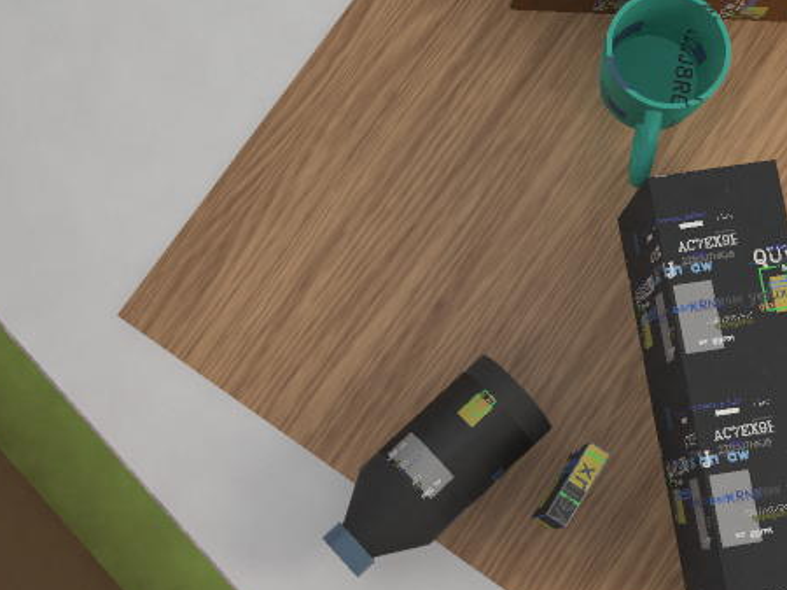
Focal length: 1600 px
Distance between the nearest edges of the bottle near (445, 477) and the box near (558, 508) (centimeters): 1.8 centimeters
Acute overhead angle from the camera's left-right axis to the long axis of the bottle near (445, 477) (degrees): 43°
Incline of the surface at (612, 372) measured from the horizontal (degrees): 0°
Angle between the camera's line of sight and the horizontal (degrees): 80°
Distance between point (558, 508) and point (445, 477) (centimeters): 6.7 centimeters
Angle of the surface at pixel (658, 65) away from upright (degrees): 90°
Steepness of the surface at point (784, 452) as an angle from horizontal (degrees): 0°
